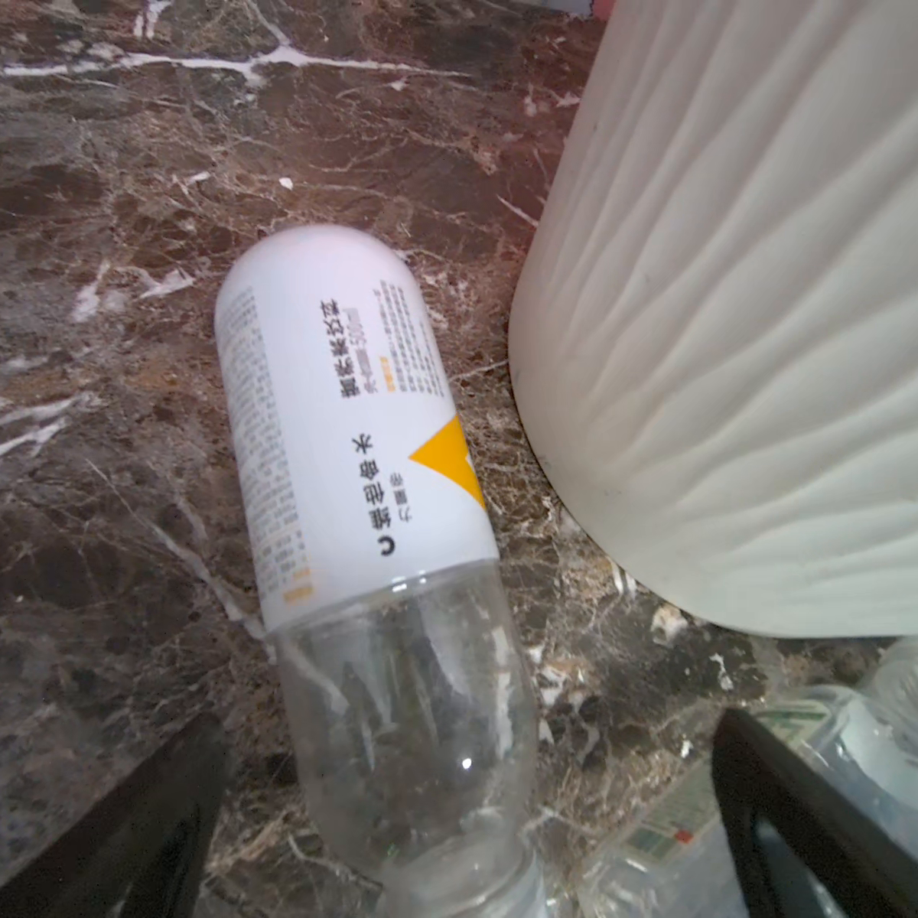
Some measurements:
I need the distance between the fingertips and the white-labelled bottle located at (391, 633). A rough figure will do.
Approx. 0.03 m
